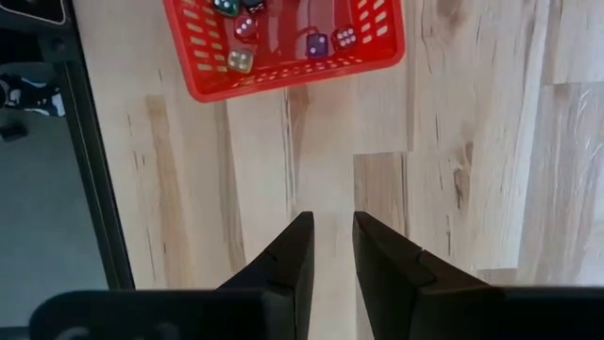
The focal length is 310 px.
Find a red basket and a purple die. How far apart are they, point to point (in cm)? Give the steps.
Red basket: pixel (294, 18), depth ≈ 20.1 cm
Purple die: pixel (317, 47), depth ≈ 19.4 cm
Offset across the image ≈ 2.6 cm
Depth offset = 20.1 - 19.4 = 0.7 cm
Total distance = √(offset across the image² + depth offset²) = √(2.6² + 0.7²) = 2.7 cm
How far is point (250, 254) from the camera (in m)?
0.247
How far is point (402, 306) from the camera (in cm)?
6.4
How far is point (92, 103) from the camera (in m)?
0.218
